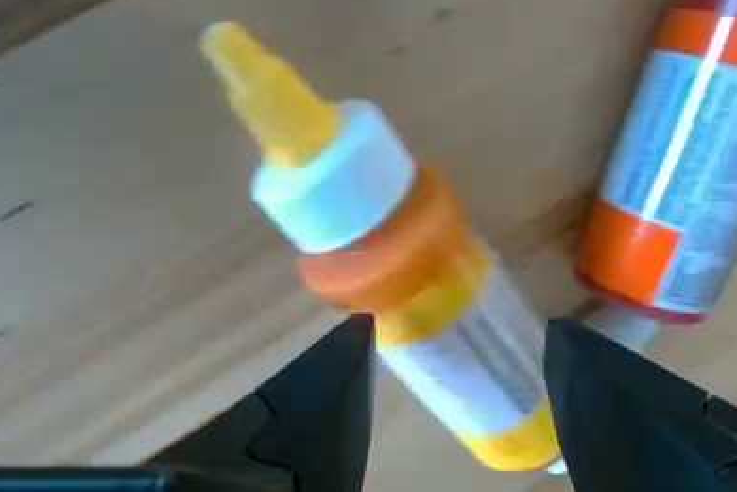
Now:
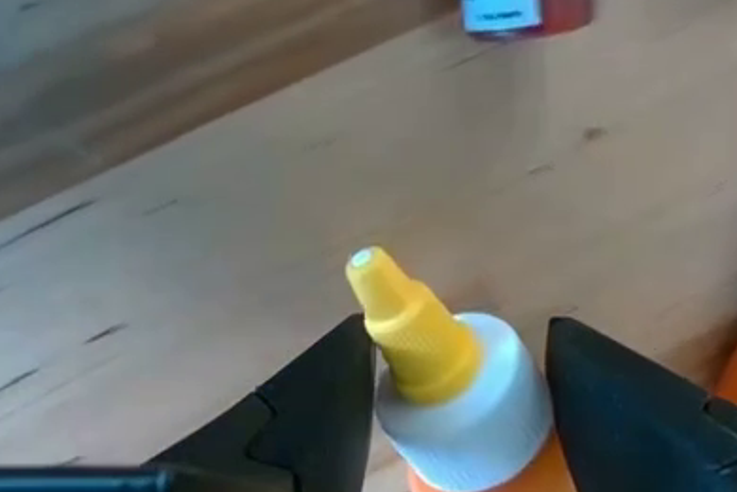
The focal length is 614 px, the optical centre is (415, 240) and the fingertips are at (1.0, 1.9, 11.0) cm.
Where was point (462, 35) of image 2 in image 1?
out of view
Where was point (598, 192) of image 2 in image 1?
[455, 68]
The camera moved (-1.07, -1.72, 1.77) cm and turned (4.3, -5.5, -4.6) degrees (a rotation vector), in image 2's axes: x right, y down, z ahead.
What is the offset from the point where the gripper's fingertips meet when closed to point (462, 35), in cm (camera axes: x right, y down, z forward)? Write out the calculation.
Same point in image 1: out of view, so can't triangulate
Depth ≈ 9.8 cm
Right of the camera = (x - centre x) × depth / focal length = (462 - 415) × 9.8 / 614 = 0.8 cm
Down from the camera = (y - centre y) × depth / focal length = (35 - 240) × 9.8 / 614 = -3.3 cm
Offset = (right, down, depth) - fingertips = (0.8, -3.3, 9.8) - (1.0, 1.9, 11.0) = (-0.2, -5.2, -1.2) cm
Is that point where the fingertips would close? no
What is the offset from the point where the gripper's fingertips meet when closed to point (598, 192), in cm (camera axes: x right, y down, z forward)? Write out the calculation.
Same point in image 1: (455, 68)
Lens distortion: small
Without the rotation = (455, 68) rotated by (-4.3, 5.5, 4.6) degrees = (525, 121)
Shift in x = 525 - 598 = -73 px
Pixels from centre = 525 - 415 = 110 px
Depth = (focal length × move right - pixels from centre × move ahead) / shift = (614 × (-1.07) - 110 × 1.77) / (-73) = (-656.98 - 194.7) / (-73) = -851.68 / (-73) = 11.7 cm
Right of the camera = (x - centre x) × depth / focal length = (598 - 415) × 11.7 / 614 = 3.5 cm
Down from the camera = (y - centre y) × depth / focal length = (192 - 240) × 11.7 / 614 = -0.9 cm
Offset = (right, down, depth) - fingertips = (3.5, -0.9, 11.7) - (1.0, 1.9, 11.0) = (2.5, -2.8, 0.7) cm
Is that point where the fingertips would close? no
